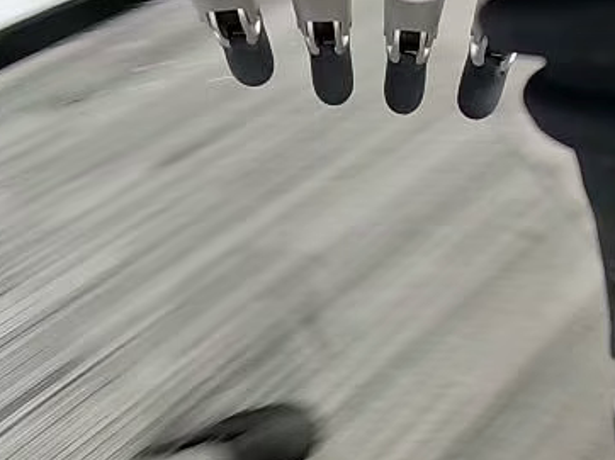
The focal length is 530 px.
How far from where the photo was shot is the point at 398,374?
0.596 metres

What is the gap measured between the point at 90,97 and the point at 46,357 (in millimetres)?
284

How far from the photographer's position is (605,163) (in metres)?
0.063

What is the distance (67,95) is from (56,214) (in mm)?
138

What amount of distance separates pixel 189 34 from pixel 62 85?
6.12 inches

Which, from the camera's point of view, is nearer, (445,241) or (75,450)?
(75,450)

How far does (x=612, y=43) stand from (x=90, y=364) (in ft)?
1.912

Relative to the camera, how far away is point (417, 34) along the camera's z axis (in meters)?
0.146

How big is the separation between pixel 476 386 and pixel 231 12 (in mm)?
568

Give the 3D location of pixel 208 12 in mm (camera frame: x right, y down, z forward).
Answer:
(-24, -54, 135)

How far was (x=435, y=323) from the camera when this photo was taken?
0.619 meters

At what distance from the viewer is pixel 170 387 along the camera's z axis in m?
0.562

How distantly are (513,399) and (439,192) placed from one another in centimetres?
26.7

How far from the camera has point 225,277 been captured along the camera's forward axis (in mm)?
599

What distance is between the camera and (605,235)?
0.071 metres

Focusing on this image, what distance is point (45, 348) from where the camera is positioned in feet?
1.831

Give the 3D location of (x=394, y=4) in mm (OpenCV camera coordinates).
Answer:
(23, -58, 135)

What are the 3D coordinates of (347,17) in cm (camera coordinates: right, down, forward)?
(1.2, -6.1, 15.3)

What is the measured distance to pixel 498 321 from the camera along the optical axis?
63.0 cm
